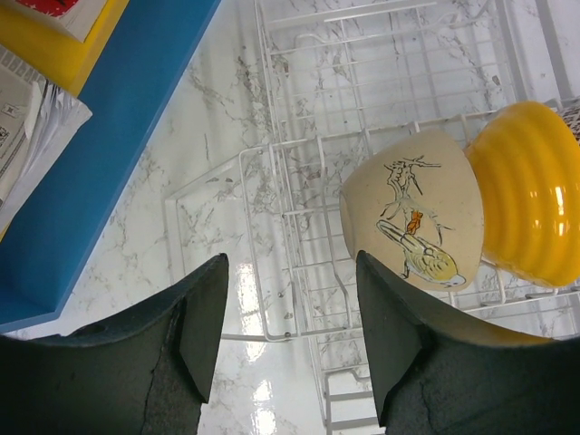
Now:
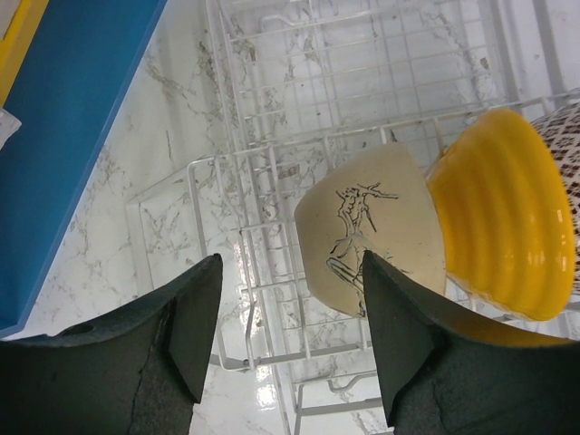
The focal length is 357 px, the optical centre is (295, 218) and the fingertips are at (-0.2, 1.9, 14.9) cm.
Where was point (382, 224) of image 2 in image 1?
[428, 188]
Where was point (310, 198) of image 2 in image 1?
[359, 173]
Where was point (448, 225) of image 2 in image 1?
[483, 192]
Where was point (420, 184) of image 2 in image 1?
[460, 155]
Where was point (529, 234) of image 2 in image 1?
[555, 205]
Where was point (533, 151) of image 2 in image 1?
[558, 133]
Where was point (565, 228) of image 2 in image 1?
out of view
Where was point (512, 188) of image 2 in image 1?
[540, 165]
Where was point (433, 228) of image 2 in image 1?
[473, 190]
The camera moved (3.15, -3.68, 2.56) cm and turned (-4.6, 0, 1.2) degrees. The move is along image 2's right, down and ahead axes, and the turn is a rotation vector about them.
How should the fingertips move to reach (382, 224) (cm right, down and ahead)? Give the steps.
Match in image 1: (428, 188)
Lens distortion: small
Corrected for the turn = (428, 188) rotated by (4.6, 0, -1.2) degrees = (428, 156)
Disparity in y = 156 − 224 = -68 px
Pixels from centre = 156 − 218 = -62 px
Depth = (focal length × move down − pixels from centre × move ahead) ÷ disparity = (357 × (-3.68) − (-62) × 2.56) ÷ (-68) = (-1313.76 − (-158.72)) ÷ (-68) = -1155.04 ÷ (-68) = 17.0 cm
Right of the camera = (x − centre x) × depth ÷ focal length = (382 − 295) × 17.0 ÷ 357 = 4.1 cm
Down from the camera = (y − centre y) × depth ÷ focal length = (224 − 218) × 17.0 ÷ 357 = 0.3 cm
From the fingertips = (right, down, depth) − fingertips = (4.1, 0.3, 17.0) − (-0.2, 1.9, 14.9) = (4.3, -1.6, 2.1) cm
Would closing now pinch that exact spot? no
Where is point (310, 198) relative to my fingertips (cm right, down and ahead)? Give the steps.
Match in image 1: (359, 173)
Lens distortion: small
Corrected for the turn = (359, 173) rotated by (4.6, 0, -1.2) degrees = (359, 142)
Disparity in y = 142 − 198 = -56 px
Pixels from centre = 142 − 218 = -76 px
Depth = (focal length × move down − pixels from centre × move ahead) ÷ disparity = (357 × (-3.68) − (-76) × 2.56) ÷ (-56) = (-1313.76 − (-194.56)) ÷ (-56) = -1119.2 ÷ (-56) = 20.0 cm
Right of the camera = (x − centre x) × depth ÷ focal length = (310 − 295) × 20.0 ÷ 357 = 0.8 cm
Down from the camera = (y − centre y) × depth ÷ focal length = (198 − 218) × 20.0 ÷ 357 = -1.1 cm
From the fingertips = (right, down, depth) − fingertips = (0.8, -1.1, 20.0) − (-0.2, 1.9, 14.9) = (1.0, -3.0, 5.1) cm
Would closing now pinch that exact spot? no
